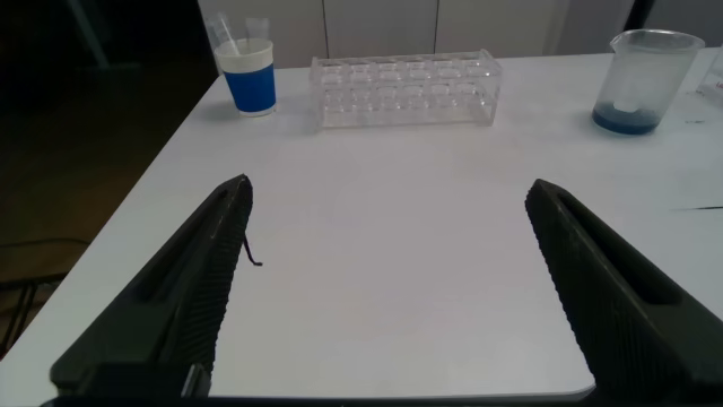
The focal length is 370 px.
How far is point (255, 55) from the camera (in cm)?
47.7
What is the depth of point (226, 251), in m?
0.096
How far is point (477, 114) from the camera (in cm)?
48.3
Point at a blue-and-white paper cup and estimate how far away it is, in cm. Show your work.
Pixel: (246, 68)
Opposite edges: (242, 39), (248, 116)
Apparent span = √((248 - 242)² + (116 - 39)²) = 77 px
Physical span ≈ 10.6 cm
Distance from the camera = focal length · physical span / apparent span = 370 · 10.6 / 77 = 50.9 cm
